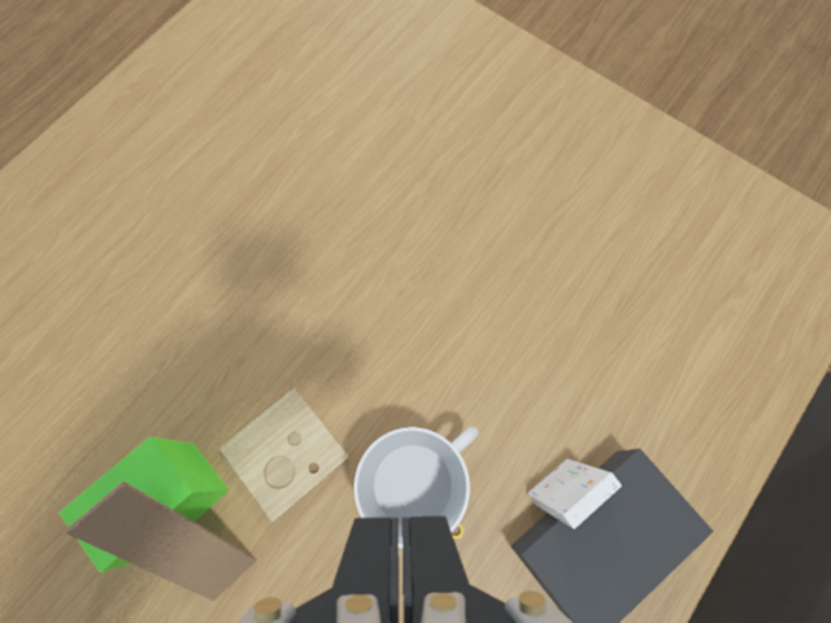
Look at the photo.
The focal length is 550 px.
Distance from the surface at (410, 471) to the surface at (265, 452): 5.3 inches
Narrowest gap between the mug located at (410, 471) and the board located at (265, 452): 1.0 inches
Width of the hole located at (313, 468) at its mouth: 0.4 inches
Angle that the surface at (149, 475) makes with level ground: 0 degrees
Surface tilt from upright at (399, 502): 90 degrees
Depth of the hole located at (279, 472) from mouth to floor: 0.3 inches
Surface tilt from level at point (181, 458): 90 degrees
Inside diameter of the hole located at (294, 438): 0.5 inches
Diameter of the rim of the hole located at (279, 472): 1.2 inches
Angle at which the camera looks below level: 73 degrees
